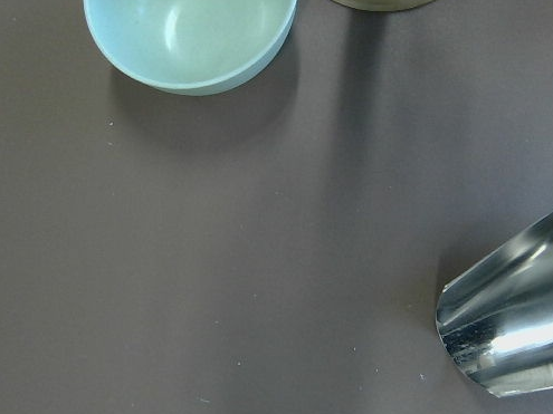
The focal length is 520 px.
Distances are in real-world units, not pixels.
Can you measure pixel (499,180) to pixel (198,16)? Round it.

24 centimeters.

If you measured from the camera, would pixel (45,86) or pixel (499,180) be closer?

Pixel (499,180).

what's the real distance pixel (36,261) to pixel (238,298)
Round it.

15 centimeters.

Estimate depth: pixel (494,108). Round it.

33 centimeters.

